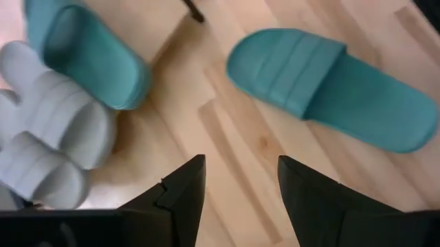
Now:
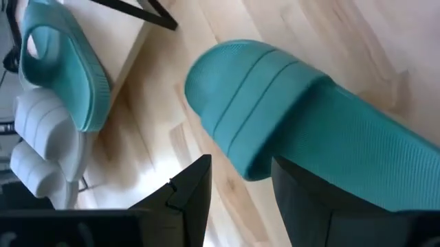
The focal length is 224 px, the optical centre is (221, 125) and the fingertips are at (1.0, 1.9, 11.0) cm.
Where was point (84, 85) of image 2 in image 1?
[126, 64]
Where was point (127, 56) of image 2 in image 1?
[165, 41]
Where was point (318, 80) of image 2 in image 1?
[343, 49]
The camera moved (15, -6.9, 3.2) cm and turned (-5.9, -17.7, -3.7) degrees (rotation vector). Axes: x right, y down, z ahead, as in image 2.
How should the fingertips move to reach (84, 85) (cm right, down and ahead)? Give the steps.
Match in image 1: (126, 64)
Lens distortion: small
Corrected for the turn = (126, 64) rotated by (5.9, 17.7, 3.7) degrees = (203, 40)
Disparity in x = 203 - 84 = 119 px
Pixels from centre = 203 - 221 = -18 px
Depth = (focal length · move right - pixels from centre · move ahead) / disparity = (224 · 15 - (-18) · 3.2) / 119 = (3360 - (-57.6)) / 119 = 3417.6 / 119 = 28.7 cm
Right of the camera ≈ -17.8 cm
Down from the camera ≈ -5.2 cm
From the fingertips = (right, down, depth) - fingertips = (-17.8, -5.2, 28.7) - (1.0, 1.9, 11.0) = (-18.8, -7.1, 17.7) cm
Between the fingers? no
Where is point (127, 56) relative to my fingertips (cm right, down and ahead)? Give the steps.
Match in image 1: (165, 41)
Lens distortion: small
Corrected for the turn = (165, 41) rotated by (5.9, 17.7, 3.7) degrees = (241, 15)
Disparity in x = 241 - 127 = 114 px
Pixels from centre = 241 - 221 = 20 px
Depth = (focal length · move right - pixels from centre · move ahead) / disparity = (224 · 15 - 20 · 3.2) / 114 = (3360 - 64) / 114 = 3296 / 114 = 28.9 cm
Right of the camera ≈ -12.3 cm
Down from the camera ≈ -9.0 cm
From the fingertips = (right, down, depth) - fingertips = (-12.3, -9.0, 28.9) - (1.0, 1.9, 11.0) = (-13.3, -10.9, 17.9) cm
Between the fingers? no
